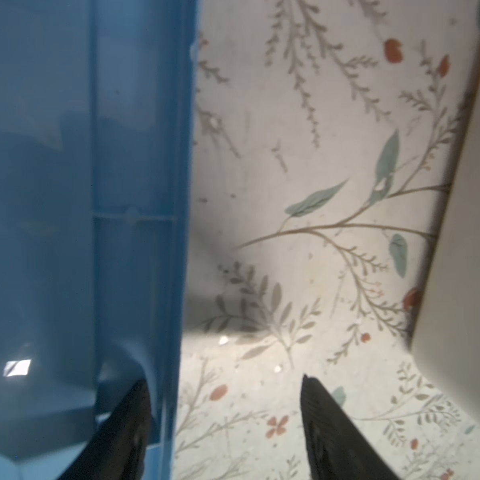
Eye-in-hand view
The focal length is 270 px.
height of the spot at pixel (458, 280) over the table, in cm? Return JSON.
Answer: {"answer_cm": 1.6}
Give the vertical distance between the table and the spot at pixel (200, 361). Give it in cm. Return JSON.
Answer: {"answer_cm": 0.0}
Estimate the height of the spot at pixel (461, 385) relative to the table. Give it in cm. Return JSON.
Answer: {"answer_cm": 2.8}
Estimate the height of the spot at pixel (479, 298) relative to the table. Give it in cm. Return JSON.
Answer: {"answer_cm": 2.6}
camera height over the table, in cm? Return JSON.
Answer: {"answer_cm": 8.7}
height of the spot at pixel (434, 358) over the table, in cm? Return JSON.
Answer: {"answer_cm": 1.5}
